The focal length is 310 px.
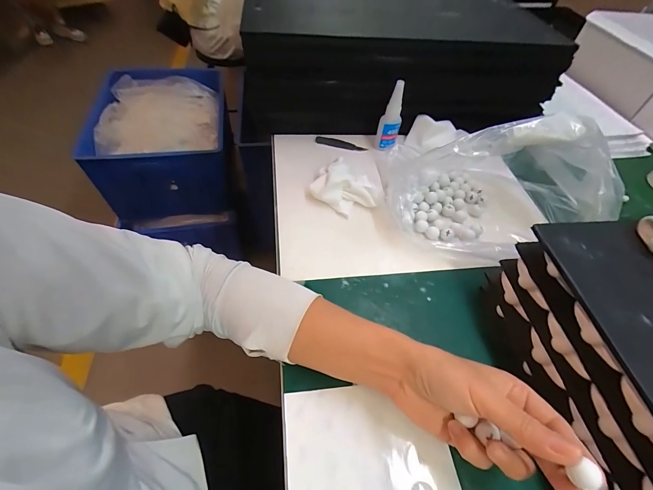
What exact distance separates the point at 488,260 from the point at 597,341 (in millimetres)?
159

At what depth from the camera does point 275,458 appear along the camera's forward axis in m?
0.414

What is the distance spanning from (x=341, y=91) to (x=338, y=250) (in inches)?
9.28

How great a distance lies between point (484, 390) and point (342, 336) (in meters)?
0.111

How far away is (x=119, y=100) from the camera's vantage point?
3.393 ft

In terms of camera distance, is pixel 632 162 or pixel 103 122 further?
pixel 103 122

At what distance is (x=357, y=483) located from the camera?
0.247 m

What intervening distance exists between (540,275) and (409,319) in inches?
5.13

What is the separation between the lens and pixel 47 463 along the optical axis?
7.40 inches

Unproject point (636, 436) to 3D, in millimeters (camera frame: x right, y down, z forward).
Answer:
(205, 126, 208)

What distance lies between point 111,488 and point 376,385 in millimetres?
204

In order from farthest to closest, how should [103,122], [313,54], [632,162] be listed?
[103,122]
[632,162]
[313,54]

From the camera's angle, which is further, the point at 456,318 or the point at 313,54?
the point at 313,54

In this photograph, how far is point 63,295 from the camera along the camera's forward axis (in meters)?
0.203

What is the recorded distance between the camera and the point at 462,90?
0.507 meters

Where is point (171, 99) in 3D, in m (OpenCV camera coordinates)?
(-0.524, -0.491, 1.064)

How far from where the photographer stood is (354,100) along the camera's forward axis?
475 mm

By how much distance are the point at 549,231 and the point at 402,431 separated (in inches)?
8.67

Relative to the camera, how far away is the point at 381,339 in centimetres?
26.3

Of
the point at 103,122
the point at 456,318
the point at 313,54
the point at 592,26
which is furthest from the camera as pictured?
the point at 103,122

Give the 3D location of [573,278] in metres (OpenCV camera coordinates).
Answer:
(0.199, 0.027, 0.253)

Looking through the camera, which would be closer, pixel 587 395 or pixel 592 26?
pixel 587 395

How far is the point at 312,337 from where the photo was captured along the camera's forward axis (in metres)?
0.275
